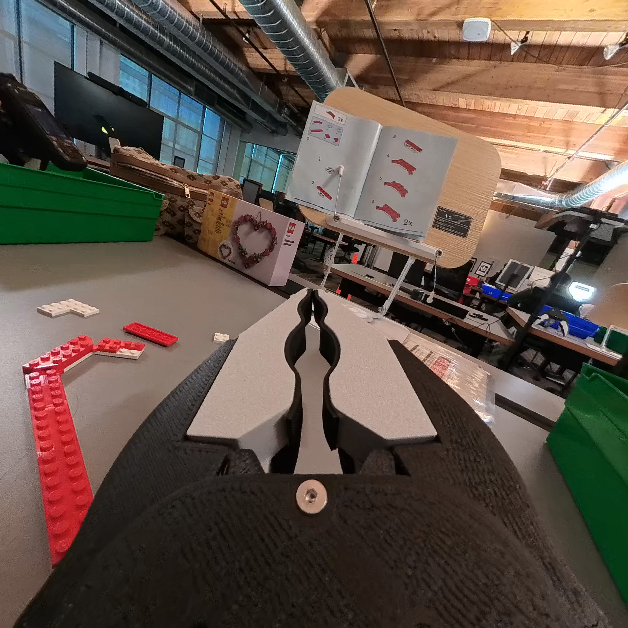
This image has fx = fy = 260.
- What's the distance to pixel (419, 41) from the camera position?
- Pixel (419, 41) sits about 346.0 cm away.
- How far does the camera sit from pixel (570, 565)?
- It's roughly 17.8 cm from the lens.
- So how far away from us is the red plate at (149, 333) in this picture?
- Close to 26.1 cm.
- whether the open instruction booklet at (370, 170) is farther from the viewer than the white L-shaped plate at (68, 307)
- Yes.
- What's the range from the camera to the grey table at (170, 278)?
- Roughly 41.9 cm from the viewpoint.
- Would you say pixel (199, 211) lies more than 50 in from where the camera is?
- No.
